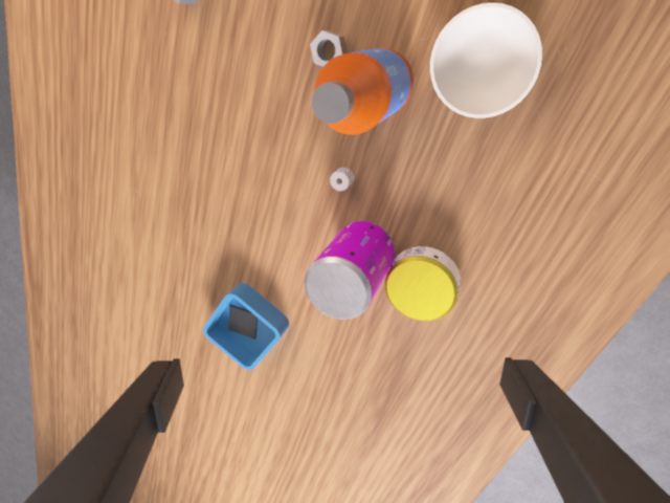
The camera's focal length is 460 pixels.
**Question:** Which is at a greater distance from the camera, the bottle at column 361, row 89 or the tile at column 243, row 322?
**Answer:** The tile

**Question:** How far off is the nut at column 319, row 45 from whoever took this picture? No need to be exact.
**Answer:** Approximately 19 in

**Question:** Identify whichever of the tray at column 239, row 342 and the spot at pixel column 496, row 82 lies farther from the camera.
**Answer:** The tray at column 239, row 342

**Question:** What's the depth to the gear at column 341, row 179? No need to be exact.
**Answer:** Approximately 21 in

